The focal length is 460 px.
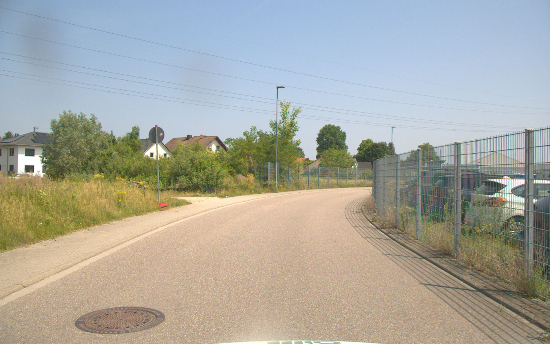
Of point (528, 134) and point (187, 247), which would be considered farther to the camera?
point (187, 247)

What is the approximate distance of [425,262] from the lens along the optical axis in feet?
27.2

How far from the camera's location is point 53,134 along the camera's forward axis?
57472mm

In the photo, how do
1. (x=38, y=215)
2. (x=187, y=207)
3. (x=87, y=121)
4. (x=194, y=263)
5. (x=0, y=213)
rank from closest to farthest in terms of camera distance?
1. (x=194, y=263)
2. (x=0, y=213)
3. (x=38, y=215)
4. (x=187, y=207)
5. (x=87, y=121)

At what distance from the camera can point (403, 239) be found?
35.6ft

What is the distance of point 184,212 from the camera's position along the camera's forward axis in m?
15.9

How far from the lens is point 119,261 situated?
7.52m

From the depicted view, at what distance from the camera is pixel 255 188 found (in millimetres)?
31011

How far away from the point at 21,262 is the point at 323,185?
39.8 meters

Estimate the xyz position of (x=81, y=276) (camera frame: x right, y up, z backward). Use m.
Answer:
(-2.73, -1.41, -6.38)

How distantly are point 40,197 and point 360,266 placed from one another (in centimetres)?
781

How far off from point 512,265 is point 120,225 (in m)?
8.97

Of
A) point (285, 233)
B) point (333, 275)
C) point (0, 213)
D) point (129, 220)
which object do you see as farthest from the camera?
point (129, 220)

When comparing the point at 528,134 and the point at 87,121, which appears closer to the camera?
the point at 528,134

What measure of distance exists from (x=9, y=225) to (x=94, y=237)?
5.10 feet

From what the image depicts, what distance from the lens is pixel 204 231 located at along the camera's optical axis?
1139 cm

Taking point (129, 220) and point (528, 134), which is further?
point (129, 220)

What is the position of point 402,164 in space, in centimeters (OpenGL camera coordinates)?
(350, 12, -1319)

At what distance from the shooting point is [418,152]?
11.3m

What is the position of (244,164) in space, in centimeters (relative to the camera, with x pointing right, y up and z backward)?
(-277, 36, -3658)

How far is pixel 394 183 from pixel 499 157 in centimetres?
723

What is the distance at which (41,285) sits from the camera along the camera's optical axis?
19.0 feet

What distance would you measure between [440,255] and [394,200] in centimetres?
579
